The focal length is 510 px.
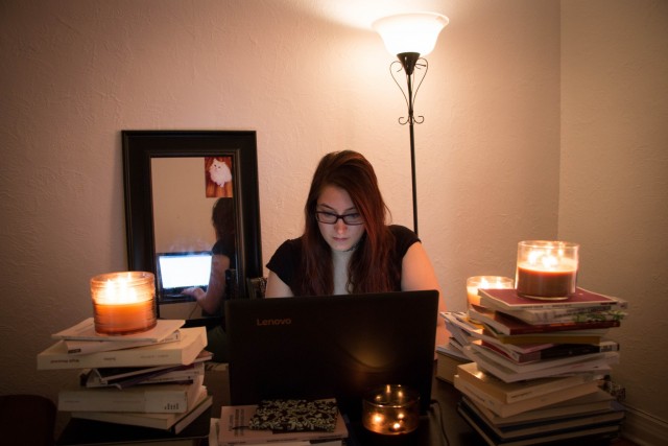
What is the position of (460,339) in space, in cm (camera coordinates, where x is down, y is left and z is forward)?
(29, -31, 125)

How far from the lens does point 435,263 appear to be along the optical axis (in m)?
2.65

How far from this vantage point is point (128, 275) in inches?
45.7

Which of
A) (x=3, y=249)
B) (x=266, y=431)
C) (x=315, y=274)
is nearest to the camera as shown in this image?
(x=266, y=431)

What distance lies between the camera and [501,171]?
8.87 feet

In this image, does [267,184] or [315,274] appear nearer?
[315,274]

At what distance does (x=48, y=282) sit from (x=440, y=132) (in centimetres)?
196

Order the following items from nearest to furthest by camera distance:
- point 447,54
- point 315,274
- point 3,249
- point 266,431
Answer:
point 266,431, point 315,274, point 3,249, point 447,54

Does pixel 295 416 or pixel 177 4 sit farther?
pixel 177 4

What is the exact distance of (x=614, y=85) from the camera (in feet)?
7.76

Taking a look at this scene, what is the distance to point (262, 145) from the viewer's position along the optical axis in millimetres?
2369

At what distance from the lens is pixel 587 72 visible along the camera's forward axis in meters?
2.54

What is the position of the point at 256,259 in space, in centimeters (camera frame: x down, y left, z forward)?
(17, 36, 238)

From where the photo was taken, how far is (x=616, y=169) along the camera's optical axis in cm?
239

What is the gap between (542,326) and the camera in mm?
982

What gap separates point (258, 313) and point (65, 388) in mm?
464

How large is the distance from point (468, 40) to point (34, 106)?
2.04 metres

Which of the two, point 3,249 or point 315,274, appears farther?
point 3,249

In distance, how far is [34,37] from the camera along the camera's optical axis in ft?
6.91

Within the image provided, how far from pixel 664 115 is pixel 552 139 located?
24.5 inches

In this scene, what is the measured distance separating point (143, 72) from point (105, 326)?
1474 millimetres

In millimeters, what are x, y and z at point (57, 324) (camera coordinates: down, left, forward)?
(441, 1202, 2221)

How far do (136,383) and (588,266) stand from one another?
2249mm
